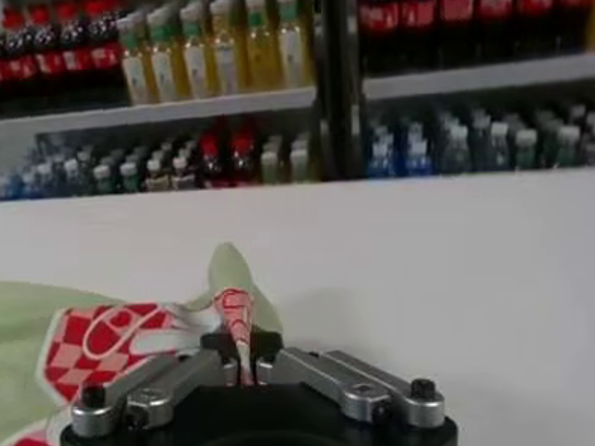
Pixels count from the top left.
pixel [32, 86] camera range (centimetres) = 115
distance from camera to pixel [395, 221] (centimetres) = 37
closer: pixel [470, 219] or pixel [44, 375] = pixel [44, 375]
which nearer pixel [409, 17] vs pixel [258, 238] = pixel [258, 238]
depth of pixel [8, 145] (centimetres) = 139
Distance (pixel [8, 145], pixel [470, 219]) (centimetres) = 144
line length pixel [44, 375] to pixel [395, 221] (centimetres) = 25
